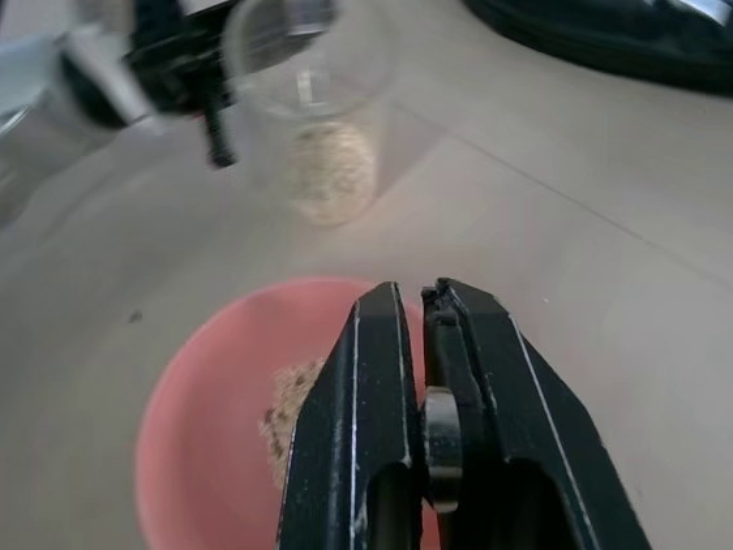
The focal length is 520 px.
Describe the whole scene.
A black two-fingered gripper is in the foreground, with a shiny metal piece between its fingers, over a pink bowl holding some pale, grain-like material. Behind the bowl, a clear container with similar material stands on a light grey surface next to a blurry white and black robot arm. Part of a dark object shows at the top right.

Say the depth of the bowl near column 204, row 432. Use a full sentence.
From the viewpoint of this photo, the bowl near column 204, row 432 is 9.0 inches away.

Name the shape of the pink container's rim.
Round

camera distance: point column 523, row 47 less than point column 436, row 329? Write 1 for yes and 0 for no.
0

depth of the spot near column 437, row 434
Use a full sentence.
Looking through the camera, the spot near column 437, row 434 is about 2.4 inches away.

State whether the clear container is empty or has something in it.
The clear container is partly filled with pale, grain-like material.

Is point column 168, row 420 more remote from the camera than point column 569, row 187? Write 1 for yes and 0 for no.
0

